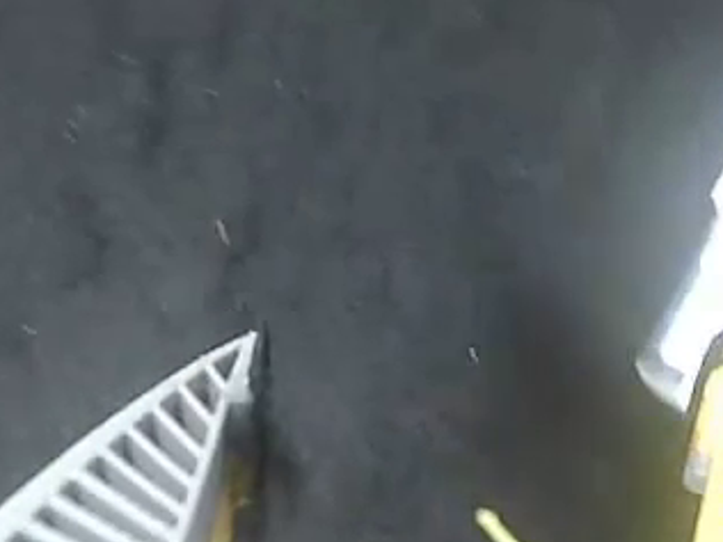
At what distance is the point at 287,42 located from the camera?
16.5cm

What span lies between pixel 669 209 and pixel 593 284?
15 mm

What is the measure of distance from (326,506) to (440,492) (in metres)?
0.018

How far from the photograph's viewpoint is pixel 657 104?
145mm

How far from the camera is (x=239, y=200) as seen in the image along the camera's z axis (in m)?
0.167

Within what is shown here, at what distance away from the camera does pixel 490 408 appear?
15.2cm

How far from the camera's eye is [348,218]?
0.161 meters

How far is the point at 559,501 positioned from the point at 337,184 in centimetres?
5.8

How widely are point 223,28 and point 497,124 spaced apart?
49mm

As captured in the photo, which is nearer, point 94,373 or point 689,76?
point 689,76

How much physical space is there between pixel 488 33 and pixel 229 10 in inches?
1.73

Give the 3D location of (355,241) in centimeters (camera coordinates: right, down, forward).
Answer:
(-0.1, -0.5, 16.0)

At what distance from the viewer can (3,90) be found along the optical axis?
18.5 cm

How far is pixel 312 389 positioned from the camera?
6.39 inches

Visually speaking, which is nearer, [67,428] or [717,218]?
[717,218]

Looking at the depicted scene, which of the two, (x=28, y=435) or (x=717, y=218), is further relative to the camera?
(x=28, y=435)

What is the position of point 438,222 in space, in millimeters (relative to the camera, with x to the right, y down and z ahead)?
(12, -7, 156)

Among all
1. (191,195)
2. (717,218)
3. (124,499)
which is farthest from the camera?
(191,195)

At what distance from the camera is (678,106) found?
14.4 centimetres

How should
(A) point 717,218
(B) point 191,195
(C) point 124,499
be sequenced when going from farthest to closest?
(B) point 191,195 → (A) point 717,218 → (C) point 124,499

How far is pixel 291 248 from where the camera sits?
0.164 metres

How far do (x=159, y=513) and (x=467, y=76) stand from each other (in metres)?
0.082

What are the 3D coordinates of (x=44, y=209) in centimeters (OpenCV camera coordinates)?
(-5.5, -1.1, 18.1)
